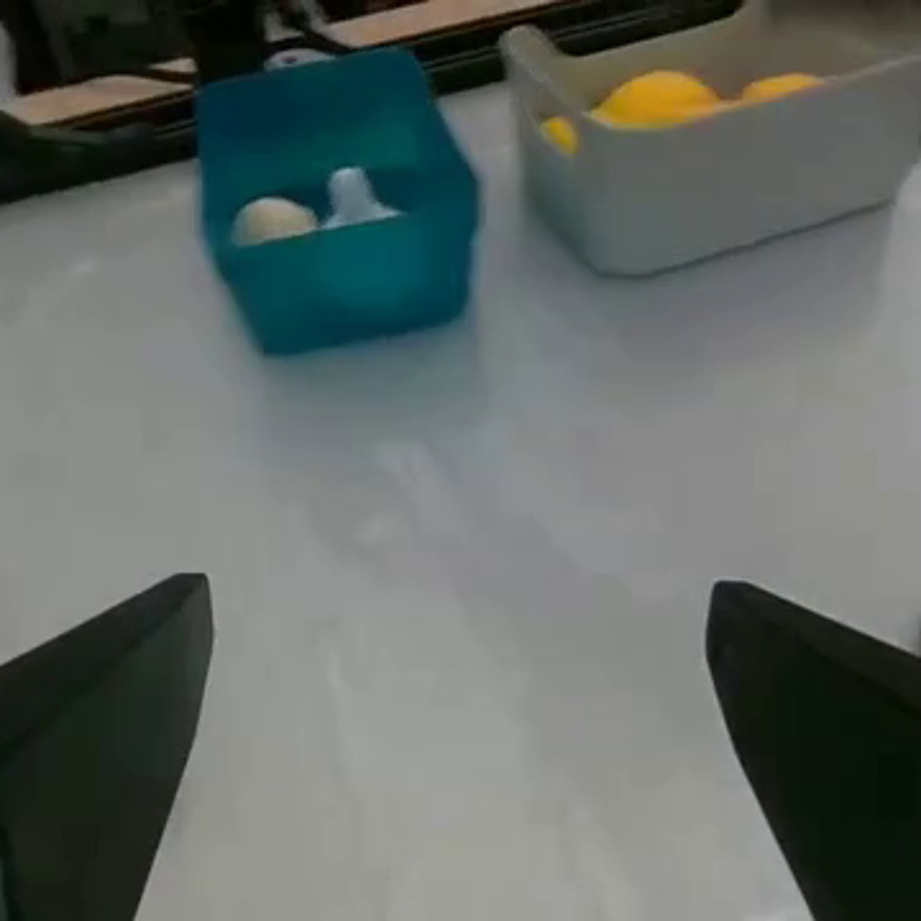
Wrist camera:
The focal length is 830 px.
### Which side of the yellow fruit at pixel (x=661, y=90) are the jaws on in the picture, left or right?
left

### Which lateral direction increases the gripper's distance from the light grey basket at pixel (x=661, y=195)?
left

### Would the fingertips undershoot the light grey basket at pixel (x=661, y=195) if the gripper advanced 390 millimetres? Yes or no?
No.

